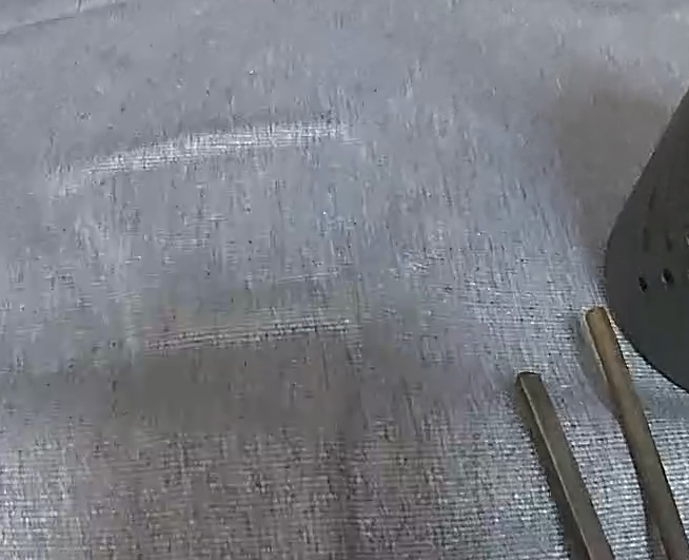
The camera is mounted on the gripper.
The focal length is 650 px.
please estimate depth for the round table seen at <107, 234>
17.5 centimetres
please estimate depth for pixel <658, 22>
25.2 centimetres
please estimate depth for pixel <151, 508>
13.0 centimetres
please estimate depth for pixel <34, 326>
15.8 centimetres
please estimate depth for pixel <440, 334>
15.3 centimetres
please estimate depth for pixel <569, 253>
16.8 centimetres
Tell me the distance from the viewpoint to pixel <209, 354>.
15.1 centimetres
How far from the camera would you say pixel <544, 168> is?
18.8 centimetres
